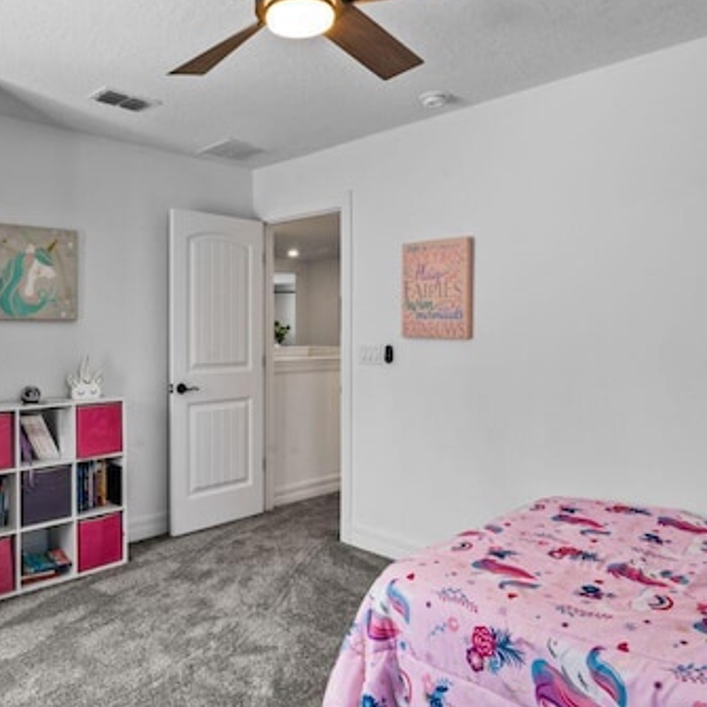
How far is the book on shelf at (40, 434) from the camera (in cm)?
323.5
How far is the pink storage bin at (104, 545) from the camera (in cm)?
338.1
